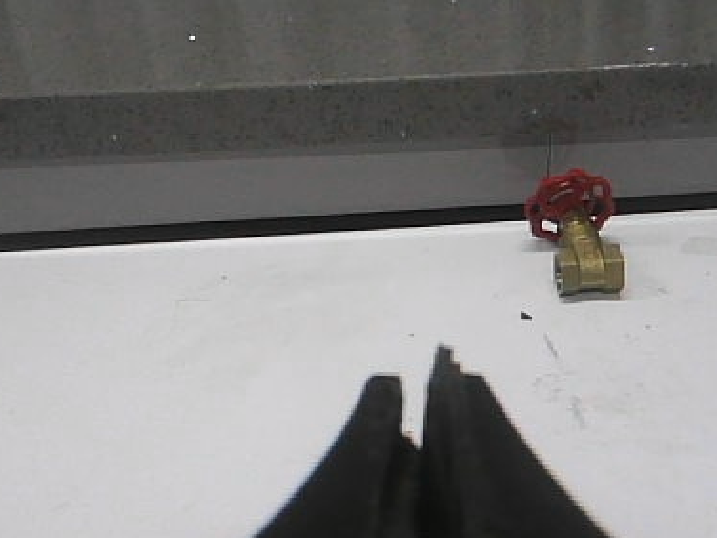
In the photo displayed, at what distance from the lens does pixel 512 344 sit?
1.501 feet

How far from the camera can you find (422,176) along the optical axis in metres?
0.569

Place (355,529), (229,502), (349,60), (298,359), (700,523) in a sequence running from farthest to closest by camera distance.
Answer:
(349,60) → (298,359) → (229,502) → (700,523) → (355,529)

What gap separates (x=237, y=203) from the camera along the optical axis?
1.902 feet

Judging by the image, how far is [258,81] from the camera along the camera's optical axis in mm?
549

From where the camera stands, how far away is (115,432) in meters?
0.420

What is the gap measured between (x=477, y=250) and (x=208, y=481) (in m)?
0.227

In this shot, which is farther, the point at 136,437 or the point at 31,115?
the point at 31,115

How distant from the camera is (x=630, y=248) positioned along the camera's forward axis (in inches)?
21.11

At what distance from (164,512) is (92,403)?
0.287ft

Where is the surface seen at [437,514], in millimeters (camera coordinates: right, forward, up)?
(9, 101, -26)

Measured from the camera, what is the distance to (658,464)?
0.373m

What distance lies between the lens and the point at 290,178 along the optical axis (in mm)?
570

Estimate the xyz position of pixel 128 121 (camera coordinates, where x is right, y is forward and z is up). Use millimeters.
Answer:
(-132, 550, 86)

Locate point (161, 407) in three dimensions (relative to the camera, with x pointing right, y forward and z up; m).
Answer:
(-0.088, 0.433, -0.062)

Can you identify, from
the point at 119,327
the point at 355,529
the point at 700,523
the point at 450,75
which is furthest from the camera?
the point at 450,75

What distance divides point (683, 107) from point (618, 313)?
15.0 centimetres

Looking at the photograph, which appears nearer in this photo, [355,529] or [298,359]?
[355,529]

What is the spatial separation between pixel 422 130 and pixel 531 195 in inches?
3.24

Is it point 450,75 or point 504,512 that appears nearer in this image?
point 504,512

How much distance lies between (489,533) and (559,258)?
0.420 metres

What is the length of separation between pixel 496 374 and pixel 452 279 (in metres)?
0.094

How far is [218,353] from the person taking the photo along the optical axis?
47.0cm
